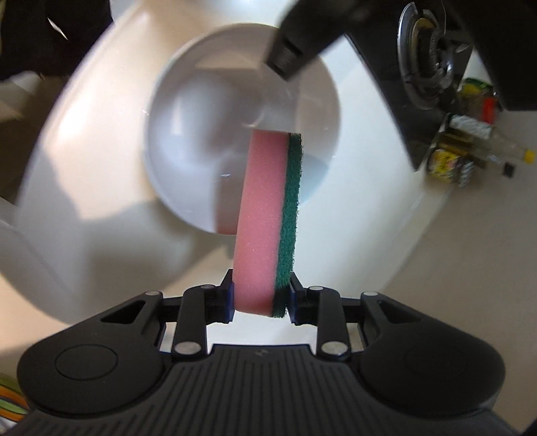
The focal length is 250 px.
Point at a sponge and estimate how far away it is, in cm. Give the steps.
Location: (269, 202)
Opposite edges: (257, 313), (278, 132)
Span in pixels = √((278 − 257)² + (313 − 132)²) = 182 px
Physical span ≈ 9.0 cm
Depth = focal length × physical span ÷ span in pixels = 250 × 9.0 ÷ 182 = 12.4 cm
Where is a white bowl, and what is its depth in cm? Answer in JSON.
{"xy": [217, 91], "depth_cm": 15.4}
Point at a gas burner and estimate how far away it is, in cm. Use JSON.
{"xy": [426, 53], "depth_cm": 22.6}
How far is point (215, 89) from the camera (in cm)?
15.3
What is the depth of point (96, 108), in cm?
11.9
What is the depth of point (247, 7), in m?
0.130
